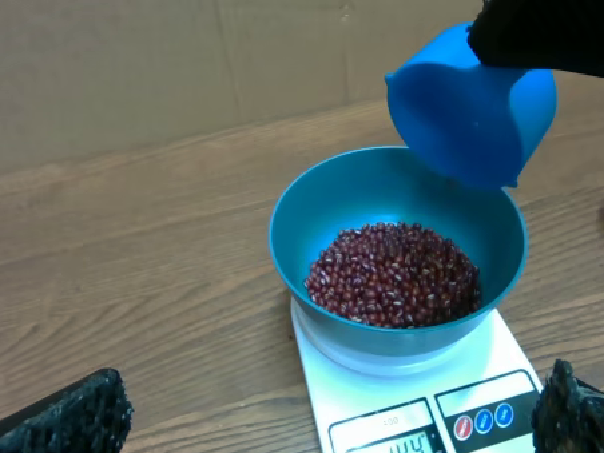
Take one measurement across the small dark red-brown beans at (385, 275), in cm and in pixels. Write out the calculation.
Actual size: about 12.7 cm
Edges: (308, 275), (479, 275)
Size in pixels = 479 - 308 = 171 px
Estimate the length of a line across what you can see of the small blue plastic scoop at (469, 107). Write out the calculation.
Actual size: about 8.1 cm
Edges: (400, 67), (536, 146)
Size in pixels = sqrt((536 - 400)^2 + (146 - 67)^2) = 157 px
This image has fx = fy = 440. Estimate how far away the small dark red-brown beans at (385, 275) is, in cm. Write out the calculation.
Distance from the camera = focal length * actual size / size in pixels = 440 * 12.7 / 171 = 32.7 cm
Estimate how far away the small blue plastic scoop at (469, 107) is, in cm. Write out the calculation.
Distance from the camera = focal length * actual size / size in pixels = 440 * 8.1 / 157 = 22.7 cm
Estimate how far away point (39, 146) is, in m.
0.525
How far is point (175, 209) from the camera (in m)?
0.469
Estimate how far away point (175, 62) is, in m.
0.508
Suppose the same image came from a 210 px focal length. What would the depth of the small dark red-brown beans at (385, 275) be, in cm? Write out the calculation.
Distance from the camera = focal length * actual size / size in pixels = 210 * 12.7 / 171 = 15.6 cm
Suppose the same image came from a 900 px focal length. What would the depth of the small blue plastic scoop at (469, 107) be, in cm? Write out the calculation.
Distance from the camera = focal length * actual size / size in pixels = 900 * 8.1 / 157 = 46.4 cm
